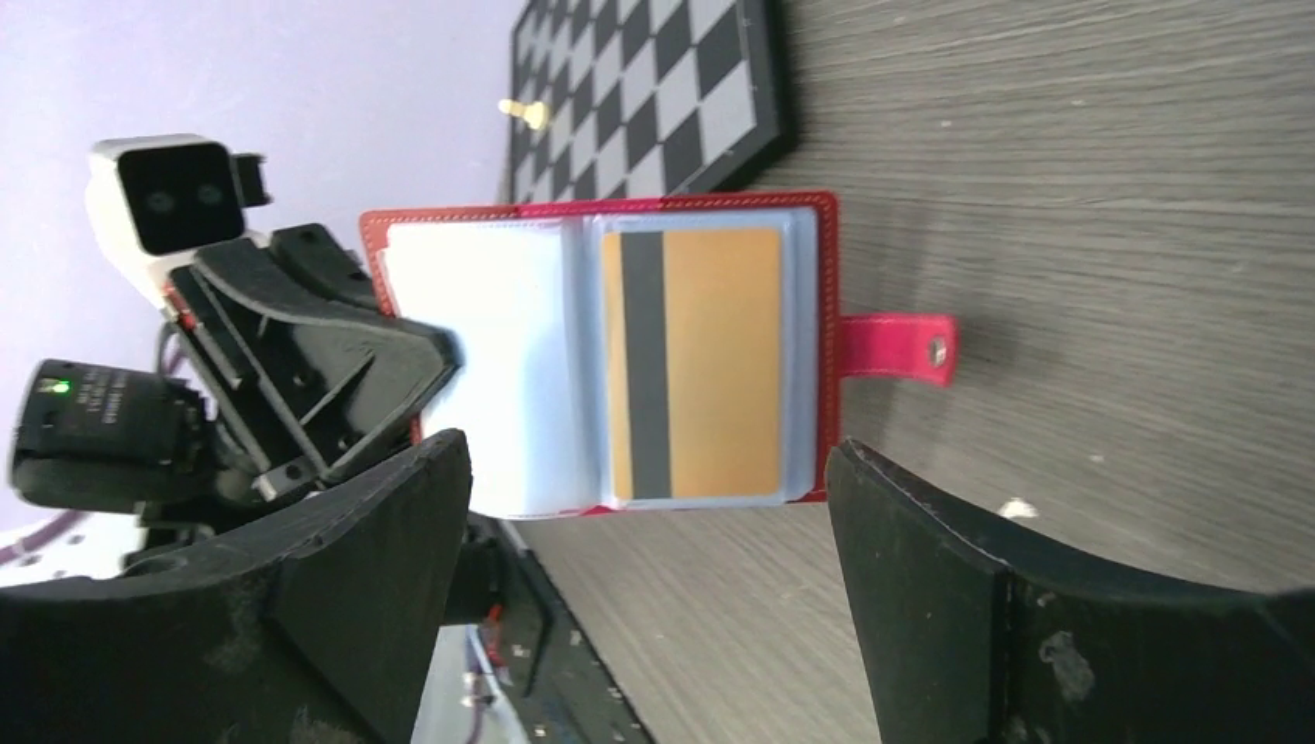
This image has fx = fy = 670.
(1) Planning a pinch grasp on the orange-gold credit card: how wide is it?
Solution: 5.3 cm
(2) how long the orange-gold credit card in real life
Solution: 8.2 cm
(3) The red cover near x=873, y=344 and the orange-gold credit card near x=692, y=279: distance?
Solution: 6.1 cm
